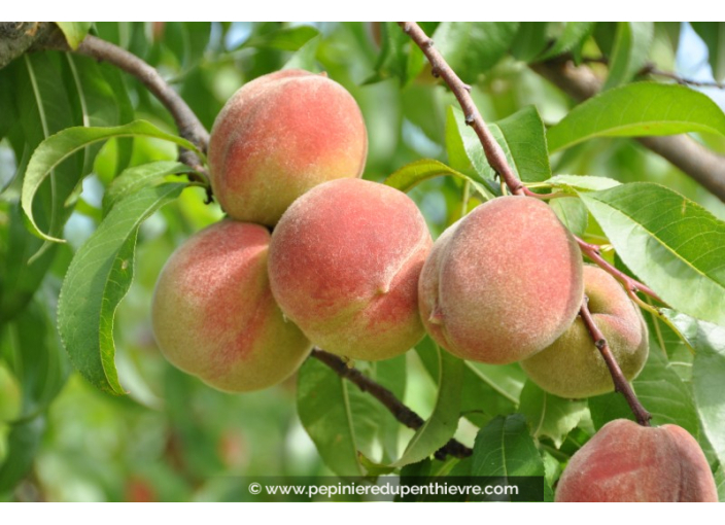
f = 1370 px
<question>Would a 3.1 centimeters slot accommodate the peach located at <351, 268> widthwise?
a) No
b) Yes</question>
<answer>a) No</answer>
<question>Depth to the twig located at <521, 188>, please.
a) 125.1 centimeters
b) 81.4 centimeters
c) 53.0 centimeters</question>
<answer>c) 53.0 centimeters</answer>
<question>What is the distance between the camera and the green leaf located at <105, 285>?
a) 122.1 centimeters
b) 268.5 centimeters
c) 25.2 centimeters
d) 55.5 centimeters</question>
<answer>d) 55.5 centimeters</answer>
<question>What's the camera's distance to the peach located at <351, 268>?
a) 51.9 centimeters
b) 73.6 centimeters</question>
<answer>a) 51.9 centimeters</answer>
